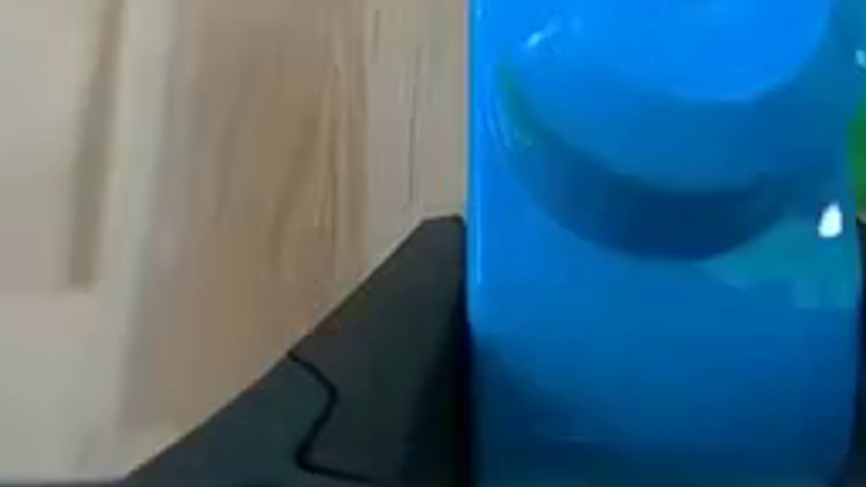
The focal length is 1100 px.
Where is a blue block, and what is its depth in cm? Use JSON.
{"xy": [671, 160], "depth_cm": 7.5}
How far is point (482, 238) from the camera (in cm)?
8.6
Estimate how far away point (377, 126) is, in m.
0.20
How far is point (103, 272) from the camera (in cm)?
17.7
